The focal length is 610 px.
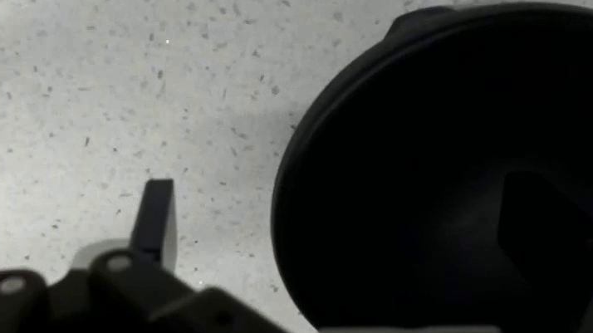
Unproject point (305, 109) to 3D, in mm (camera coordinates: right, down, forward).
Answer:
(3, -21, 221)

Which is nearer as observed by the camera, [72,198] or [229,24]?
[229,24]

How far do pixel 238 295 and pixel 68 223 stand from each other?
0.257 ft

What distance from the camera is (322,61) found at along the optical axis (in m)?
0.212

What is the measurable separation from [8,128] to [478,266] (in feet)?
0.563

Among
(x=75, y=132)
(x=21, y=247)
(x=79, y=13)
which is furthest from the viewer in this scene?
(x=21, y=247)

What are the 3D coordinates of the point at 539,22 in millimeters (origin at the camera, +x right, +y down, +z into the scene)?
(60, -36, 157)

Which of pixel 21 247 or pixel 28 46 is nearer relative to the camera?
pixel 28 46

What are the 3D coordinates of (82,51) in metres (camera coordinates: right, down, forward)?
(-0.075, -0.040, 0.203)

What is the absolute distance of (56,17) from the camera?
0.642 ft

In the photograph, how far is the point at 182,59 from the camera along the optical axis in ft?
0.680

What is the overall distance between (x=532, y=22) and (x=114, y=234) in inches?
6.74

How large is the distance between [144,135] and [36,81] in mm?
43

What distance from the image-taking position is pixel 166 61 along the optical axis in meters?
0.207

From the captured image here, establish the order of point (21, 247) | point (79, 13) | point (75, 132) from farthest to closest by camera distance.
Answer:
point (21, 247)
point (75, 132)
point (79, 13)

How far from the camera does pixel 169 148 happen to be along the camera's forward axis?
0.225 m

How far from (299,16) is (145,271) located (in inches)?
4.79

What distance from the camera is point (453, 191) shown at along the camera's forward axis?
7.70 inches

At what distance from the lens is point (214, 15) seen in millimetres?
200

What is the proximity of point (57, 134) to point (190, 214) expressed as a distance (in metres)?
0.061

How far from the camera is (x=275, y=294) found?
0.265 m

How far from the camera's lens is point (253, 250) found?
25.2cm

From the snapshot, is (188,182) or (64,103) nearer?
(64,103)
